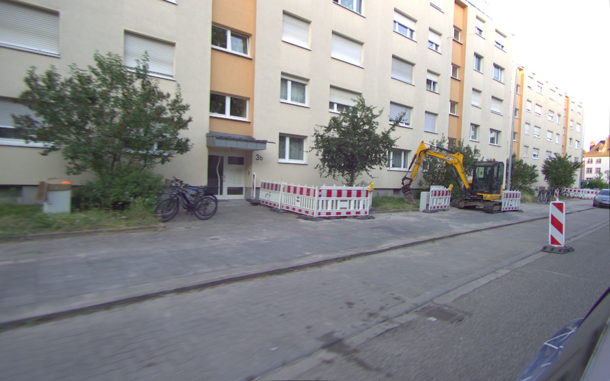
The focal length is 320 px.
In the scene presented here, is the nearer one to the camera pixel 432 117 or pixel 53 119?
pixel 53 119

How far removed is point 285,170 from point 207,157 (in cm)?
368

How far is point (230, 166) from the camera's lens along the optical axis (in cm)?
1426

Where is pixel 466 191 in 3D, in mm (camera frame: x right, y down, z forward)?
(8666, 220, 16478)

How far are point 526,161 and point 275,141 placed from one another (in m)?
29.8

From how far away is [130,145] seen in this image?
9487mm

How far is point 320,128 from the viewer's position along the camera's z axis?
640 inches

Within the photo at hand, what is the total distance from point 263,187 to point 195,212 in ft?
15.1

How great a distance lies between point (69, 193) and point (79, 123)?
1910mm

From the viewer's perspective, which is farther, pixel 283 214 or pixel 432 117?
pixel 432 117

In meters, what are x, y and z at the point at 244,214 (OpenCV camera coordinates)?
(-1.91, 0.88, 10.62)

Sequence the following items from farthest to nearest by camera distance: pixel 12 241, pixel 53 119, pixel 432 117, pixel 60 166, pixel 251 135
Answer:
1. pixel 432 117
2. pixel 251 135
3. pixel 60 166
4. pixel 53 119
5. pixel 12 241

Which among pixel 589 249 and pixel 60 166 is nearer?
pixel 589 249

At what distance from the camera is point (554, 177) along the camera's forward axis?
123 ft

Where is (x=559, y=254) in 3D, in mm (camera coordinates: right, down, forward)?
(5849, 1469, 7151)

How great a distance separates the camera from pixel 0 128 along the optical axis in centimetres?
964

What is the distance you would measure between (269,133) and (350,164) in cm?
394

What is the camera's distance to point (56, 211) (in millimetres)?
7726

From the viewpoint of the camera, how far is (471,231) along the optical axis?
9638mm

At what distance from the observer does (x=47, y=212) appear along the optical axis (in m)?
7.14

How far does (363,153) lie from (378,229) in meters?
4.97

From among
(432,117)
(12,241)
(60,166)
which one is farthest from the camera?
(432,117)

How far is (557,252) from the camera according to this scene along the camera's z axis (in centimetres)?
738
